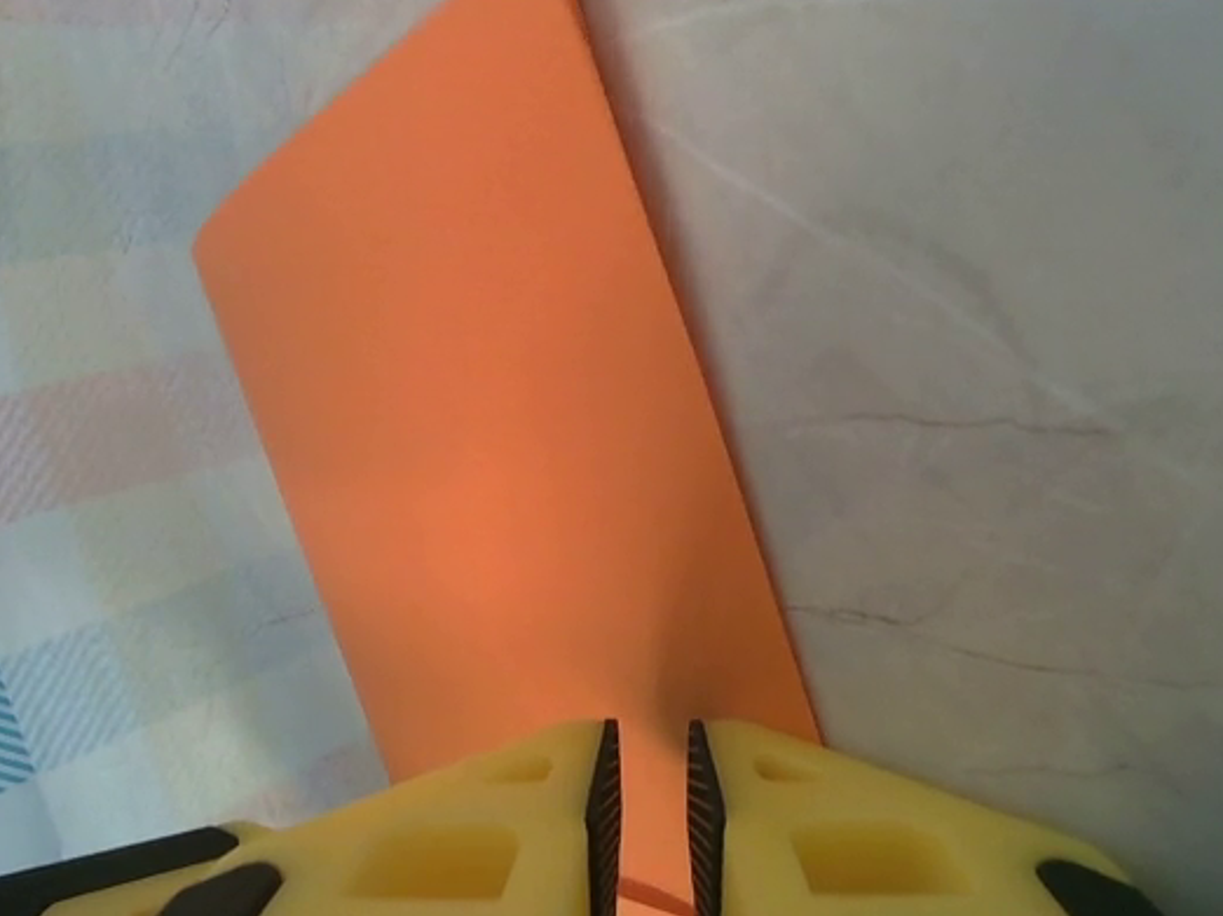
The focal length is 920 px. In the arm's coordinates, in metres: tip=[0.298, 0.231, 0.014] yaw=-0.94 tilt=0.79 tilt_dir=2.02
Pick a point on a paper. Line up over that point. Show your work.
Paper: at (488, 394)
Going straight down, the gripper lands at: (683, 745)
Gap right in the picture: about -0.029 m
Gap up in the picture: about 0.032 m
Picture right, in the arm's axes = (cos(yaw), sin(yaw)) = (cos(-0.94), sin(-0.94)) = (0.590, -0.808)
Picture up, in the arm's axes = (-sin(yaw), cos(yaw)) = (0.808, 0.590)
Move = gap right * picture right + gap up * picture up = -0.029 * (0.590, -0.808) + 0.032 * (0.808, 0.590) = (0.009, 0.042) m
Target = tip + move = (0.298, 0.231) + (0.009, 0.042) = (0.307, 0.273) m
Distance to move = sqrt(0.009^2 + 0.042^2) = 0.043 m
Lined up to begin with (within 0.02 m)? 0.043 >= 0.02, so no
